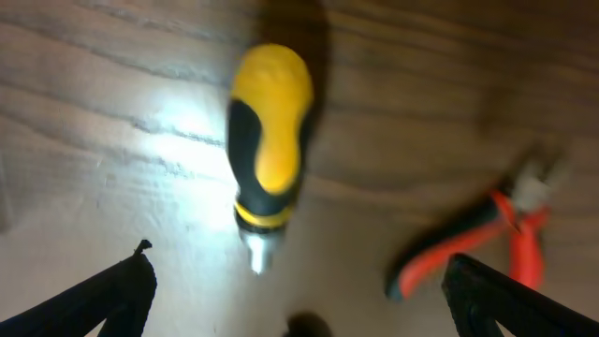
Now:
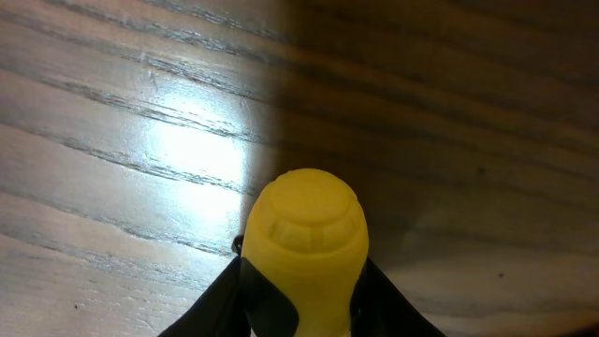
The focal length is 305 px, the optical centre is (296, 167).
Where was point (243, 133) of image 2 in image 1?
[215, 36]
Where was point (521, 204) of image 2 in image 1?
[409, 82]
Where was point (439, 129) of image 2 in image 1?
[342, 25]
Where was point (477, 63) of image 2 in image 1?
out of view
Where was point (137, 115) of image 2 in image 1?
[143, 26]
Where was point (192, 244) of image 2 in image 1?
[185, 136]
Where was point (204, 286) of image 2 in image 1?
[195, 175]
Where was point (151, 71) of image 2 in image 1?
out of view
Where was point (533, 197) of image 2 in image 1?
[415, 76]
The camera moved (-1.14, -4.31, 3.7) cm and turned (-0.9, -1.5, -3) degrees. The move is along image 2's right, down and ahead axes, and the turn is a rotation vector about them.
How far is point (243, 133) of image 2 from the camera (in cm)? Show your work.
In image 1: (215, 36)
Lens distortion: small
Without the rotation = (215, 36) rotated by (0.9, 1.5, 3) degrees = (230, 27)
Disparity in y = 27 - 133 = -106 px
Pixels from centre = 27 - 167 = -140 px
Depth = (focal length * move down - pixels from centre * move ahead) / disparity = (305 * (-4.31) - (-140) * 3.7) / (-106) = (-1314.55 - (-518)) / (-106) = -796.55 / (-106) = 7.5 cm
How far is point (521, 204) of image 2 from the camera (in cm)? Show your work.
In image 1: (409, 82)
Lens distortion: small
Without the rotation = (409, 82) rotated by (0.9, 1.5, 3) degrees = (423, 82)
Disparity in y = 82 - 204 = -122 px
Pixels from centre = 82 - 167 = -85 px
Depth = (focal length * move down - pixels from centre * move ahead) / disparity = (305 * (-4.31) - (-85) * 3.7) / (-122) = (-1314.55 - (-314.5)) / (-122) = -1000.05 / (-122) = 8.2 cm
